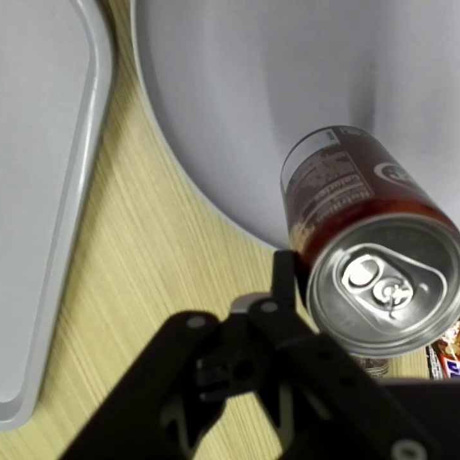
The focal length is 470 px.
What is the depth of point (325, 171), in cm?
17.3
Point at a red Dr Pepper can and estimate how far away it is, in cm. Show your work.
Position in the image: (377, 243)
Opposite edges: (304, 299), (422, 191)
Apparent size = √((422 − 304)² + (299 − 191)²) = 160 px
Actual size ≈ 5.2 cm
Depth = focal length × actual size ÷ apparent size = 470 × 5.2 ÷ 160 = 15.3 cm
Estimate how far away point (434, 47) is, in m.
0.24
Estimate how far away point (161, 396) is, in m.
0.09
